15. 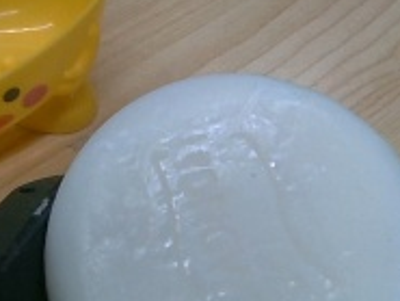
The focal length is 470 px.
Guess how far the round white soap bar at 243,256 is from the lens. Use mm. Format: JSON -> {"answer_mm": 65}
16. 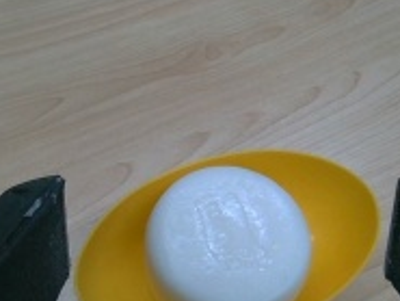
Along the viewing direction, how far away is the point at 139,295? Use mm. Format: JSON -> {"answer_mm": 186}
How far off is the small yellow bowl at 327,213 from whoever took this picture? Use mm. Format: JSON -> {"answer_mm": 208}
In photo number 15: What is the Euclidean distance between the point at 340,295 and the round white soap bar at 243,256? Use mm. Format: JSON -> {"answer_mm": 14}
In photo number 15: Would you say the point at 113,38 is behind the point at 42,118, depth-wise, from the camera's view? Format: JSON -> {"answer": true}
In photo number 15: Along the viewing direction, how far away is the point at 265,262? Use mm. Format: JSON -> {"answer_mm": 65}
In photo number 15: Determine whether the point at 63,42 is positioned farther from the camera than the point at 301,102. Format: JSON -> {"answer": true}
